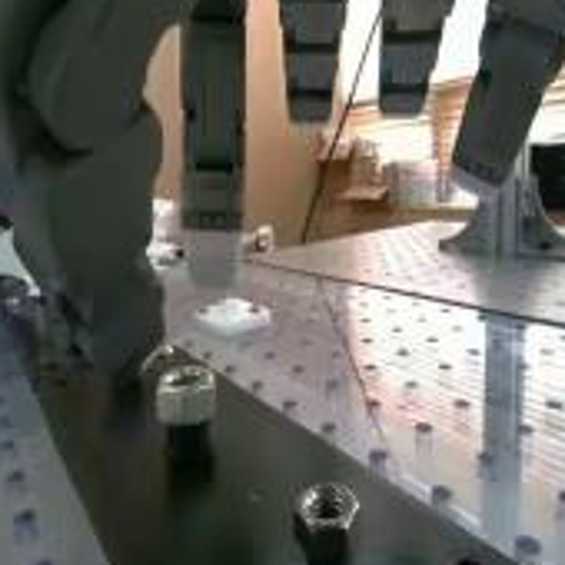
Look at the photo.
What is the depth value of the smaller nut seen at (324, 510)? Looks like 10 centimeters.
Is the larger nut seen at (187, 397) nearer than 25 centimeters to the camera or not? yep
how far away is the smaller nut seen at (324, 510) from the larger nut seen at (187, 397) Best guess: 6 centimeters.
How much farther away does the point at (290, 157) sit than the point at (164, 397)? Estimated 307 centimeters.
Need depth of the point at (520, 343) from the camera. About 24 centimeters from the camera.
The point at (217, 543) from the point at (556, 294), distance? Just about 30 centimeters.
